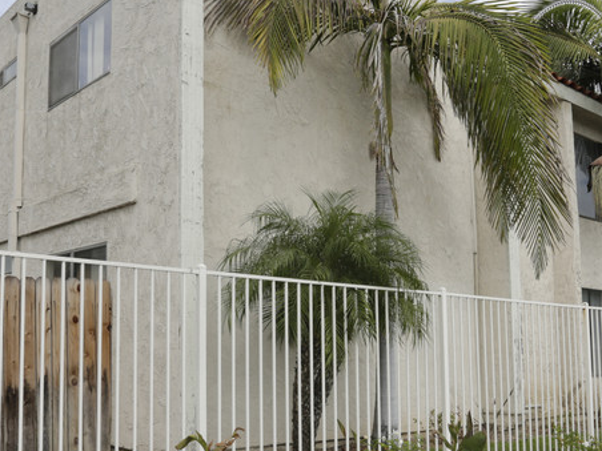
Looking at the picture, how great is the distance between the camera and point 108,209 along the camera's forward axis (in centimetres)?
974

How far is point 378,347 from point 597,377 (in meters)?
4.12

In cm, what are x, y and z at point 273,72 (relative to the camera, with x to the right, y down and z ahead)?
(-27, -163, 842)

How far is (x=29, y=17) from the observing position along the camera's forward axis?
12.9 metres

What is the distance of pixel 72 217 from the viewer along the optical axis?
1057 cm

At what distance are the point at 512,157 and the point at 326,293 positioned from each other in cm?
242

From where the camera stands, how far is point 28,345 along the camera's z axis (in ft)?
25.2

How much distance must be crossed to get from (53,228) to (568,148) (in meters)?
8.35

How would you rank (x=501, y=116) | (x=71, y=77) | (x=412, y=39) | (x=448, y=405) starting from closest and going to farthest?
(x=448, y=405), (x=501, y=116), (x=412, y=39), (x=71, y=77)

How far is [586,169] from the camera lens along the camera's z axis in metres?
15.1

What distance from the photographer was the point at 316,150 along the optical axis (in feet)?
33.9

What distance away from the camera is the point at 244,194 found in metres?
9.47

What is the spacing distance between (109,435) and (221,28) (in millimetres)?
4808

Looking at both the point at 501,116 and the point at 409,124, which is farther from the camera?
the point at 409,124

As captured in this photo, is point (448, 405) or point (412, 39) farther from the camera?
point (412, 39)

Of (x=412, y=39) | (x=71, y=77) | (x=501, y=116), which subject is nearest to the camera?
(x=501, y=116)

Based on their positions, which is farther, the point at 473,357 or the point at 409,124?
the point at 409,124

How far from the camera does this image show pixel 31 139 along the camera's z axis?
12.4 metres

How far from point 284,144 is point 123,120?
6.43 ft

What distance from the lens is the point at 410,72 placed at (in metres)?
11.3

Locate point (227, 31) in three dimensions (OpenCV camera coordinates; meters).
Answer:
(-0.87, -2.34, 9.59)

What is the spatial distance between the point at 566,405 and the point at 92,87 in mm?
7231

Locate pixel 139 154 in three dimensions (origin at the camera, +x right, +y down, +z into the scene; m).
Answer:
(-1.85, -0.81, 9.30)
